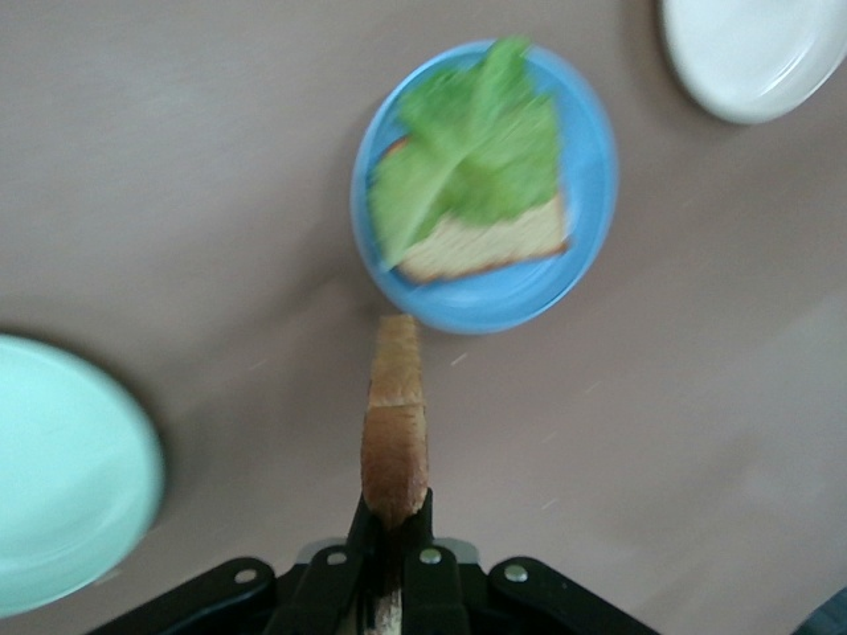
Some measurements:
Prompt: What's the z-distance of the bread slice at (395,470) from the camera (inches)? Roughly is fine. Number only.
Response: 5

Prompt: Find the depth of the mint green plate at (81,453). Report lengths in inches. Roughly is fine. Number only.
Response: 14

